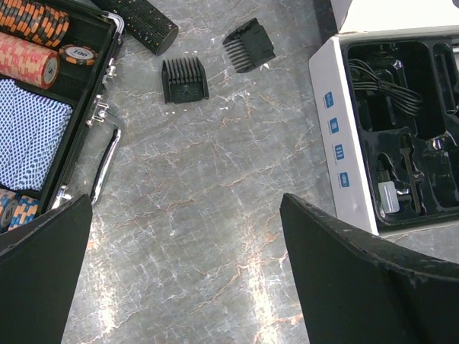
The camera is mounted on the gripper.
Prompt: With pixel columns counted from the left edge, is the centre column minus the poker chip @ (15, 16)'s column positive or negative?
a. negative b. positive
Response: b

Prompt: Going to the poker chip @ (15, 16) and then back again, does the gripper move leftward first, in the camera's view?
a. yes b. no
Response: a

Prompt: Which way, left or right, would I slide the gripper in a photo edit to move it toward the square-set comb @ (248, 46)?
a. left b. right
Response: b

